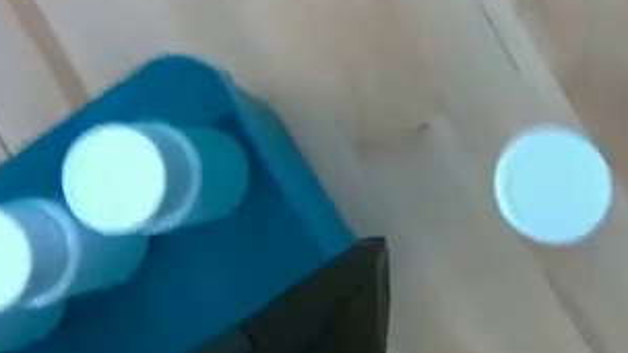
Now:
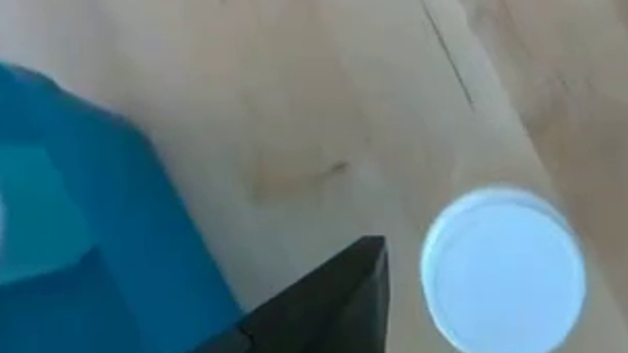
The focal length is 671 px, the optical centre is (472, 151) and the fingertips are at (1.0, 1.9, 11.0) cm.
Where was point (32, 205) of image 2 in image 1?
[218, 166]
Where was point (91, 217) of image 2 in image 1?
[251, 173]
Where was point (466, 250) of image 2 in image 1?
[528, 166]
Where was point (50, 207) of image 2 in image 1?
[223, 168]
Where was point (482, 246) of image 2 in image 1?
[539, 163]
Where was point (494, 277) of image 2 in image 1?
[548, 183]
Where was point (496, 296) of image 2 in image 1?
[550, 195]
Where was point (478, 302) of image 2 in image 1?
[537, 198]
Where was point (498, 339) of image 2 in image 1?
[549, 224]
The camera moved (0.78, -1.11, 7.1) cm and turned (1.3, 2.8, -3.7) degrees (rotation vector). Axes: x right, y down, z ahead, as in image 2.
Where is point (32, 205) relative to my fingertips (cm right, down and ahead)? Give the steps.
Same point in image 1: (218, 166)
Lens distortion: small
With the camera's turn undone = (218, 166) rotated by (-1.3, -2.8, 3.7) degrees = (179, 164)
Parallax in x = 179 − 32 = 147 px
Pixels from centre = 179 − 472 = -293 px
Depth = (focal length × move right − pixels from centre × move ahead) ÷ parallax = (671 × 0.78 − (-293) × 7.1) ÷ 147 = (523.38 − (-2080.3)) ÷ 147 = 2603.68 ÷ 147 = 17.7 cm
Right of the camera ≈ -11.8 cm
Down from the camera ≈ 1.4 cm
From the fingertips = (right, down, depth) − fingertips = (-11.8, 1.4, 17.7) − (1.0, 1.9, 11.0) = (-12.8, -0.5, 6.7) cm
Between the fingers? no
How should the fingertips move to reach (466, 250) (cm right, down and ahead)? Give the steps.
Same point in image 1: (528, 166)
Lens distortion: small
With the camera's turn undone = (528, 166) rotated by (-1.3, -2.8, 3.7) degrees = (494, 184)
Parallax in y = 184 − 250 = -66 px
Pixels from centre = 184 − 151 = 33 px
Depth = (focal length × move down − pixels from centre × move ahead) ÷ parallax = (671 × (-1.11) − 33 × 7.1) ÷ (-66) = (-744.81 − 234.3) ÷ (-66) = -979.11 ÷ (-66) = 14.8 cm
Right of the camera = (x − centre x) × depth ÷ focal length = (466 − 472) × 14.8 ÷ 671 = -0.1 cm
Down from the camera = (y − centre y) × depth ÷ focal length = (250 − 151) × 14.8 ÷ 671 = 2.2 cm
From the fingertips = (right, down, depth) − fingertips = (-0.1, 2.2, 14.8) − (1.0, 1.9, 11.0) = (-1.1, 0.3, 3.8) cm
Between the fingers? no
